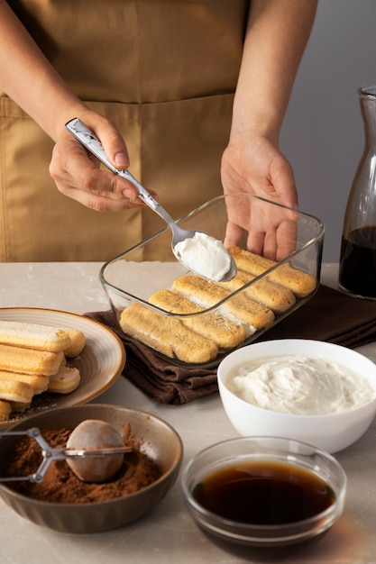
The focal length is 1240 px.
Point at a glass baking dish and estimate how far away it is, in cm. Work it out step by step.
Pixel: (220, 300)
Opposite edges: (119, 323), (323, 233)
Size in the image = √((323 - 119)² + (323 - 233)²) = 223 px
Real size ≈ 20.3 cm
Depth = focal length · real size / size in the image = 1240 · 20.3 / 223 = 112.9 cm
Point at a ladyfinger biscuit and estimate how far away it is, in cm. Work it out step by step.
Pixel: (229, 307)
Opposite edges: (174, 280), (271, 322)
Size in the image = √((271 - 174)² + (322 - 280)²) = 106 px
Real size ≈ 9.4 cm
Depth = focal length · real size / size in the image = 1240 · 9.4 / 106 = 110.0 cm
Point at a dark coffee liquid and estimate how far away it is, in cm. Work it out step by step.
Pixel: (263, 494)
Opposite edges: (193, 492), (334, 495)
Size in the image = √((334 - 193)² + (495 - 492)²) = 141 px
Real size ≈ 9.7 cm
Depth = focal length · real size / size in the image = 1240 · 9.7 / 141 = 85.3 cm
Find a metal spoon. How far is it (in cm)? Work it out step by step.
Pixel: (149, 199)
Opposite edges: (68, 122), (230, 278)
Size in the image = √((230 - 68)² + (278 - 122)²) = 225 px
Real size ≈ 21.1 cm
Depth = focal length · real size / size in the image = 1240 · 21.1 / 225 = 116.3 cm
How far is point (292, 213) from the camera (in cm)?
121.2
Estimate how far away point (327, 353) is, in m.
1.01
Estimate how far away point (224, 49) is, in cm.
138.3
